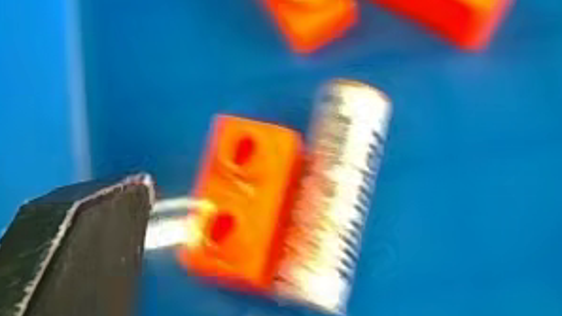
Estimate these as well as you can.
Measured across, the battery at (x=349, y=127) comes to 1.5cm.
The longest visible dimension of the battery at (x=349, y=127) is 4.7cm.
